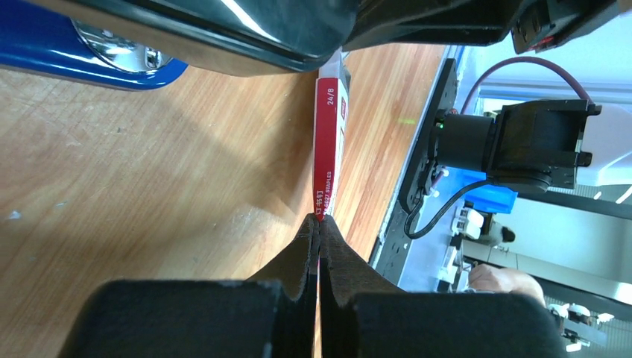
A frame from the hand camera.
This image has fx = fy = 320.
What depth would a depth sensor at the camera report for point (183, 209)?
11.6 cm.
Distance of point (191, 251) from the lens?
12.3 cm.
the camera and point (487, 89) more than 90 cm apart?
No.
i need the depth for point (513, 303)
3.3 cm.
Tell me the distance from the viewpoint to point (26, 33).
6.5 cm.
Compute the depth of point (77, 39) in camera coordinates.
7.2 cm.
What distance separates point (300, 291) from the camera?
6.6 cm.
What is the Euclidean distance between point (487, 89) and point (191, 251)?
65.0 cm.
